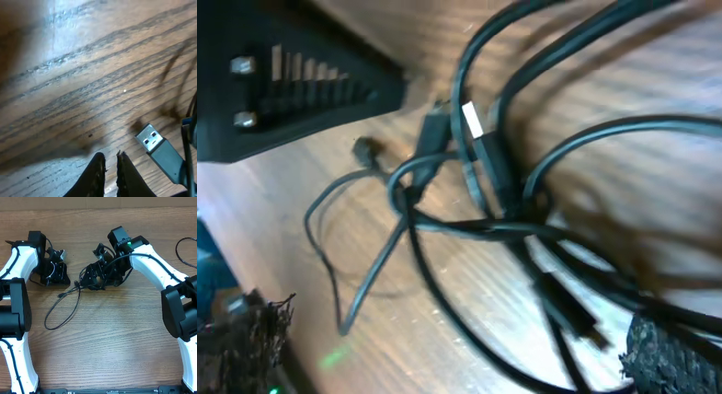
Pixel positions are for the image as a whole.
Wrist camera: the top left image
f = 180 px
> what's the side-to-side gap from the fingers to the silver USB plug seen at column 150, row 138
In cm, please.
Right by 2.4 centimeters.
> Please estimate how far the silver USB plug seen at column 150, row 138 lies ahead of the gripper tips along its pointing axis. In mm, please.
17 millimeters.
